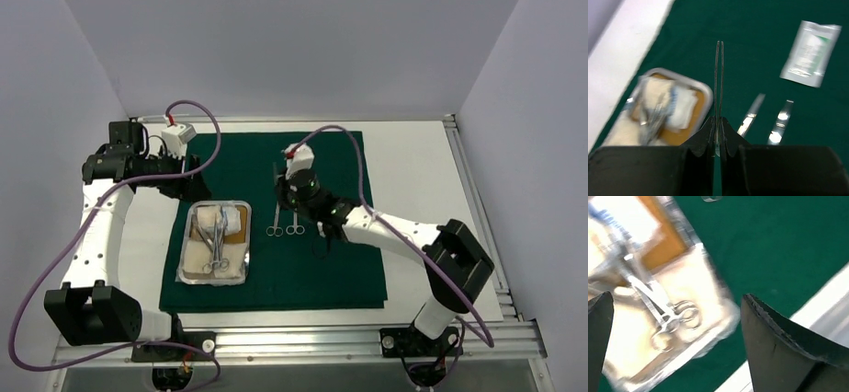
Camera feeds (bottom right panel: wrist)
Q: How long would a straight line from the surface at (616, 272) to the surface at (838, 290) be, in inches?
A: 14.2 inches
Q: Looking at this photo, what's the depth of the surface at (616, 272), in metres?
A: 0.339 metres
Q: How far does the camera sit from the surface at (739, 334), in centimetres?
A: 43.5 centimetres
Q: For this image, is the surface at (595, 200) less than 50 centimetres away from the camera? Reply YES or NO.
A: YES
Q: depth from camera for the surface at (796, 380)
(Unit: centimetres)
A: 7.9 centimetres
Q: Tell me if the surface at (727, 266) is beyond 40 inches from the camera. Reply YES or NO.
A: NO
